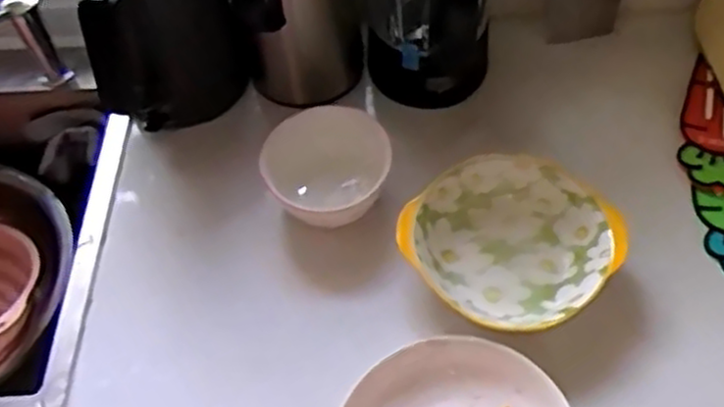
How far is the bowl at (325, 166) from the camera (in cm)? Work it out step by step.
Edges: (258, 166), (391, 166)
True size ~ 14.0 cm
Size in pixels = 391 - 258 = 133 px
Focal length ~ 750 px
Distance from the camera = focal length * true size / size in pixels = 750 * 14.0 / 133 = 78.9 cm
